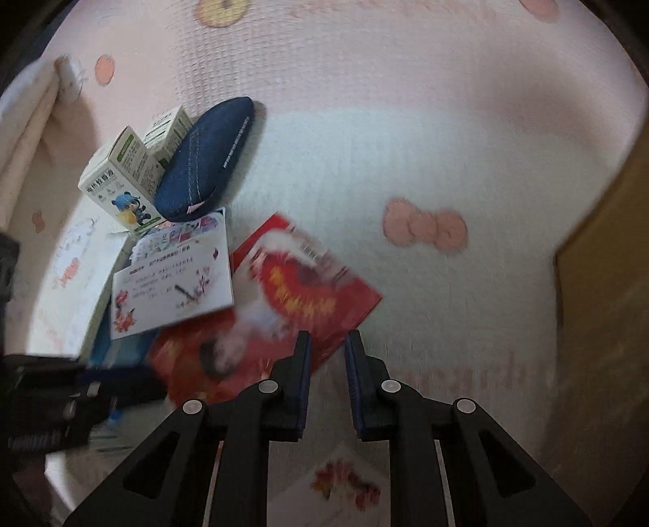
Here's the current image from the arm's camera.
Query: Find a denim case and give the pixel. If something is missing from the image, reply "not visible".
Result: [207, 158]
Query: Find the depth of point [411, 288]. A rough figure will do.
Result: about 115mm
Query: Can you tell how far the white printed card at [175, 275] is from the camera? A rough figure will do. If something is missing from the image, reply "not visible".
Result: about 127mm
